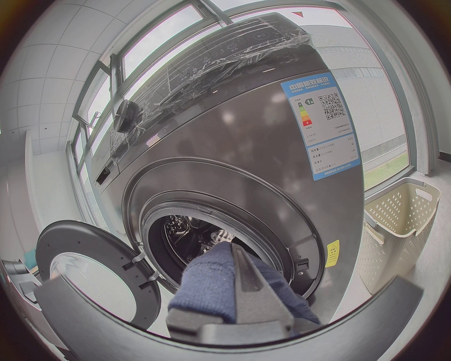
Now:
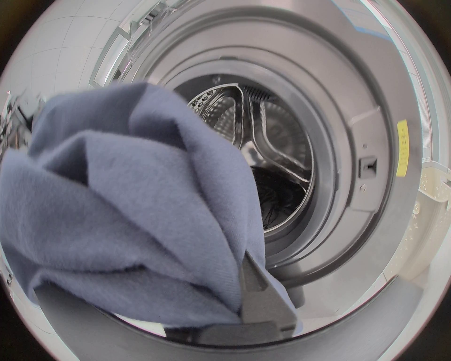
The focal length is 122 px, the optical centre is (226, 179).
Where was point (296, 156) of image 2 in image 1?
hidden
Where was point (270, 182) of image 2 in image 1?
hidden
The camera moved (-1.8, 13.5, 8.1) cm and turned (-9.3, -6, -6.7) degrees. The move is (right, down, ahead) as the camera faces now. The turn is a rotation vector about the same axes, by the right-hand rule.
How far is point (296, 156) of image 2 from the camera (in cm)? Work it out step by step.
In image 1: hidden, so can't triangulate
Depth ≈ 35.7 cm
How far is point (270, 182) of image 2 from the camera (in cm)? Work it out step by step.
In image 1: hidden, so can't triangulate
Depth ≈ 41.5 cm
